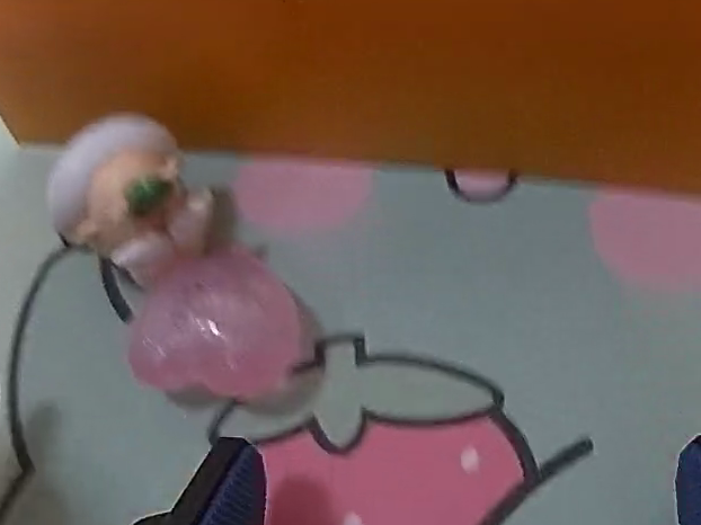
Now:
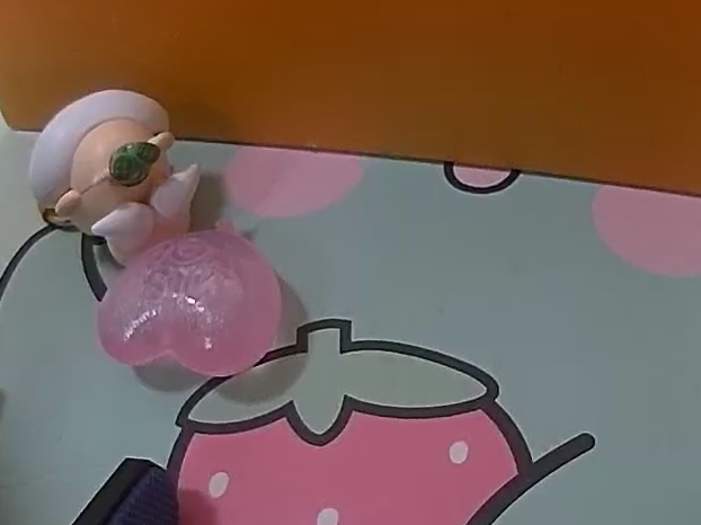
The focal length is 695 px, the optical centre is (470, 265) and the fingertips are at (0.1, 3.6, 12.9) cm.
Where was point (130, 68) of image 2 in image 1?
[132, 85]
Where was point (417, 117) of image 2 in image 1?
[417, 130]
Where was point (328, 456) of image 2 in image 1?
[350, 466]
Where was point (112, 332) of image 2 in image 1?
[141, 357]
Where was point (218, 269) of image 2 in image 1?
[237, 296]
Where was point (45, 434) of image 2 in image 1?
[93, 452]
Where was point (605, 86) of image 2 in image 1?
[599, 105]
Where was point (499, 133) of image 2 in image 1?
[498, 142]
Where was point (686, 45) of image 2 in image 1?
[677, 68]
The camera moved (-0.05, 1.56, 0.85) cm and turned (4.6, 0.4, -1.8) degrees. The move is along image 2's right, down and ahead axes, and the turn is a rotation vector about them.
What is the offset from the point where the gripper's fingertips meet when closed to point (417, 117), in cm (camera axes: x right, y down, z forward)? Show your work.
Match in image 1: (417, 130)
Lens distortion: small
With the camera's turn undone = (417, 130) rotated by (-4.6, -0.4, 1.8) degrees = (416, 185)
Parallax in y = 185 − 117 = 68 px
Pixels from centre = 185 − 265 = -80 px
Depth = (focal length × move down − pixels from centre × move ahead) ÷ parallax = (695 × 1.56 − (-80) × 0.85) ÷ 68 = (1084.2 − (-68)) ÷ 68 = 1152.2 ÷ 68 = 16.9 cm
Right of the camera = (x − centre x) × depth ÷ focal length = (417 − 470) × 16.9 ÷ 695 = -1.3 cm
Down from the camera = (y − centre y) × depth ÷ focal length = (117 − 265) × 16.9 ÷ 695 = -3.6 cm
Offset = (right, down, depth) − fingertips = (-1.3, -3.6, 16.9) − (0.1, 3.6, 12.9) = (-1.4, -7.2, 4.0) cm
Between the fingers? no
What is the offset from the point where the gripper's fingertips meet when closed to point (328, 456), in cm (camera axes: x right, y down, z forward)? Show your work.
Match in image 1: (350, 466)
Lens distortion: small
With the camera's turn undone = (350, 466) rotated by (-4.6, -0.4, 1.8) degrees = (334, 524)
Parallax in y = 524 − 456 = 68 px
Pixels from centre = 524 − 265 = 259 px
Depth = (focal length × move down − pixels from centre × move ahead) ÷ parallax = (695 × 1.56 − 259 × 0.85) ÷ 68 = (1084.2 − 220.15) ÷ 68 = 864.05 ÷ 68 = 12.7 cm
Right of the camera ≈ -2.7 cm
Down from the camera ≈ 3.6 cm
Offset = (right, down, depth) − fingertips = (-2.7, 3.6, 12.7) − (0.1, 3.6, 12.9) = (-2.8, 0.0, -0.2) cm
Between the fingers? maybe
